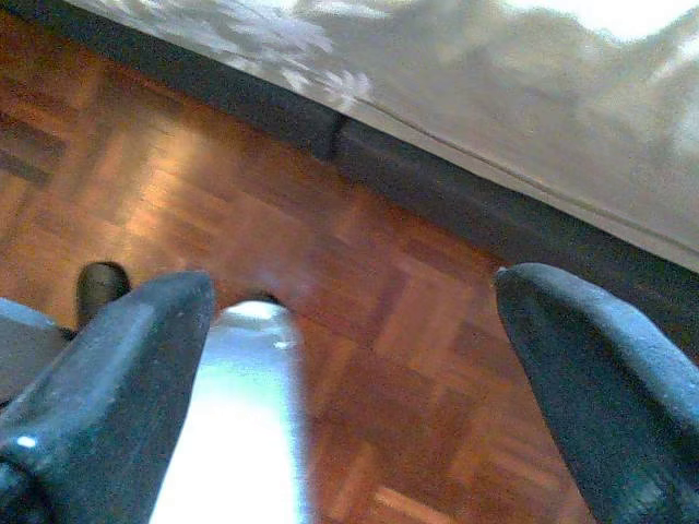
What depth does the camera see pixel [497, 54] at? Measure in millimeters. Roughly 273 mm.
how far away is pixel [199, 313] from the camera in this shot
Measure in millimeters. Roughly 91 mm.
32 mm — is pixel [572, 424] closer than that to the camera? No.
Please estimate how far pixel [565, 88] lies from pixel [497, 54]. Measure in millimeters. Roughly 49 mm.
